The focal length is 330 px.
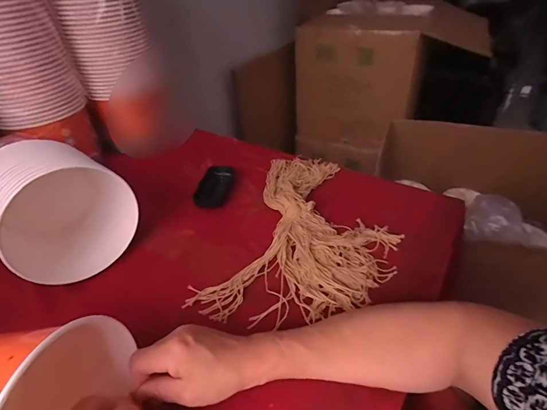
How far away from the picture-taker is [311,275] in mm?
447

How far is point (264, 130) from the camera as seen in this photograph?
5.409ft

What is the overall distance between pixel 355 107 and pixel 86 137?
970mm

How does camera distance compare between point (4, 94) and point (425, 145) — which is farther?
point (425, 145)

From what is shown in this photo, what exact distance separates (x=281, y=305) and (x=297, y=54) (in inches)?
45.38

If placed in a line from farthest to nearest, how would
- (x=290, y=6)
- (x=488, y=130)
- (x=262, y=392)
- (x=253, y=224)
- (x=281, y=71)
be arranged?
1. (x=281, y=71)
2. (x=290, y=6)
3. (x=488, y=130)
4. (x=253, y=224)
5. (x=262, y=392)

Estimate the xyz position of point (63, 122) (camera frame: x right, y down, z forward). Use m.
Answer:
(-0.402, -0.159, 0.641)

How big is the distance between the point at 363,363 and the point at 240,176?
1.372 ft

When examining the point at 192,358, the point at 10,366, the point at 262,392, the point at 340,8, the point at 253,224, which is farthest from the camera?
the point at 340,8

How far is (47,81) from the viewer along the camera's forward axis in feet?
1.894

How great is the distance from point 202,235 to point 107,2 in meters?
0.442

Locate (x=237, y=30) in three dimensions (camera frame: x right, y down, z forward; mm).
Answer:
(-157, -758, 1445)

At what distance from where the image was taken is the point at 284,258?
47.9 centimetres

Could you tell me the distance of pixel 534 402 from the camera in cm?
23.7

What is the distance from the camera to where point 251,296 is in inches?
17.25

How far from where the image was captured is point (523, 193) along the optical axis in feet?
3.699

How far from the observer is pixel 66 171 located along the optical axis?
41.2cm

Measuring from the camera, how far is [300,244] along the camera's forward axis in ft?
1.597

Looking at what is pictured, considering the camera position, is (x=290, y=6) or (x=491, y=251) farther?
(x=290, y=6)

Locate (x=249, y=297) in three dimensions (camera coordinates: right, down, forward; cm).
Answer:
(-3.1, 12.1, 43.8)

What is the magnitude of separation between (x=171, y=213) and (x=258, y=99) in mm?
1152

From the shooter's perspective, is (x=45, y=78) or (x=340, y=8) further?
(x=340, y=8)

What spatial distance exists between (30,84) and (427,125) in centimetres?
99.6
